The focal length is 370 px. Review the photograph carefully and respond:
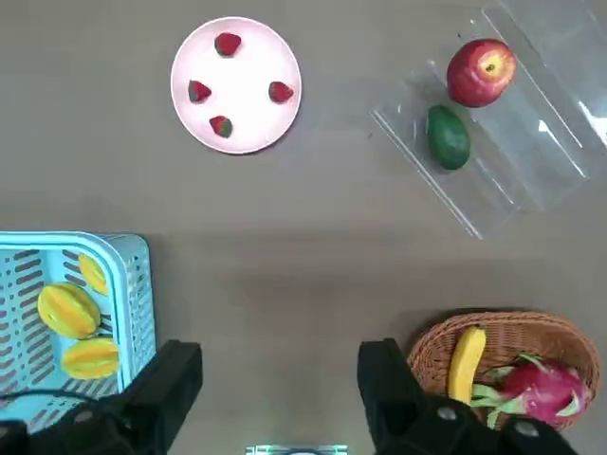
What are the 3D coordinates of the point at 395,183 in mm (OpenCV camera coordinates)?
(148, -80, 615)

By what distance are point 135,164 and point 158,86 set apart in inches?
5.08

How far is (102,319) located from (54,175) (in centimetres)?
25.5

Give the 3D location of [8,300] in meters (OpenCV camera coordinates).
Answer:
(-0.435, 0.102, 0.531)

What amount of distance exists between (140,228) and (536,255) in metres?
0.691

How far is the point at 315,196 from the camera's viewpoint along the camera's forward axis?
61.4 cm

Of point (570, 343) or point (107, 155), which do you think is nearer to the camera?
point (107, 155)

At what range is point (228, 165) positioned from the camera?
599mm

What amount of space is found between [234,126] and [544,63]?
1.668ft

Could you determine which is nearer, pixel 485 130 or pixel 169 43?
pixel 169 43

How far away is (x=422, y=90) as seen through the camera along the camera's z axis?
23.10 inches

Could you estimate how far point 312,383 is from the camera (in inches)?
26.91

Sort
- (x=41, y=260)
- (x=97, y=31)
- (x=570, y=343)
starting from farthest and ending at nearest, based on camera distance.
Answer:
1. (x=570, y=343)
2. (x=41, y=260)
3. (x=97, y=31)

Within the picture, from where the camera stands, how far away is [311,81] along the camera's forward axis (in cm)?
57.8

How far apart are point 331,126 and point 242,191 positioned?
7.07 inches

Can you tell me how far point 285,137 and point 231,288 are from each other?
10.74 inches

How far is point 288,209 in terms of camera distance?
2.023 ft

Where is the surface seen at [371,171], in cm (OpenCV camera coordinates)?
(10.8, -10.0, 60.9)

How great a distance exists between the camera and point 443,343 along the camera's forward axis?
2.120 feet

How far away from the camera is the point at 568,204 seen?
634mm

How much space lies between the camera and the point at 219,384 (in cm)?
67.7

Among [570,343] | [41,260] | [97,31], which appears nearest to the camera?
[97,31]
